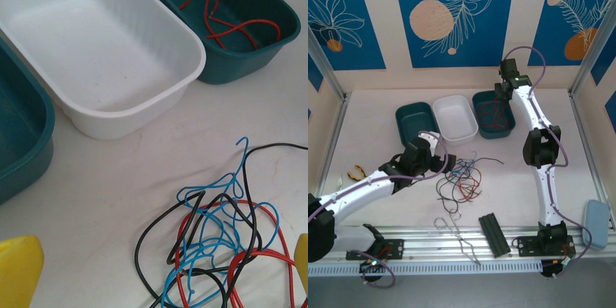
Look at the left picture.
- Please tell me whether the spot at (21, 135) or the spot at (22, 242) is farther from the camera.
- The spot at (21, 135)
- Please tell me whether the spot at (188, 9) or the spot at (225, 164) is farther from the camera.
- The spot at (188, 9)
- Please tell me whether the spot at (32, 286) or the spot at (187, 262) is farther from the camera.
- The spot at (187, 262)
- What's the depth to the spot at (265, 287)?
- 230 mm
- Between the spot at (32, 286) and the spot at (22, 242), what's the distance?
- 18 mm
